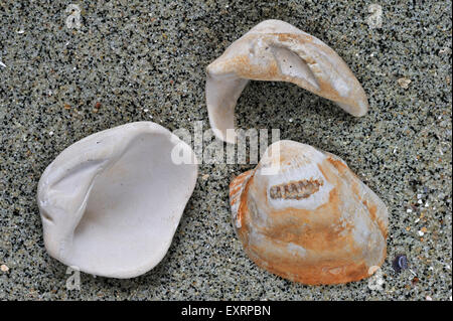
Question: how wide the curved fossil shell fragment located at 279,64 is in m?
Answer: 0.04 m

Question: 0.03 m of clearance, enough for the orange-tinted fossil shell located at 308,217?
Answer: Nope

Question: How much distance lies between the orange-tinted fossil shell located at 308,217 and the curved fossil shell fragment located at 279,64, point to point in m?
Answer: 0.04 m

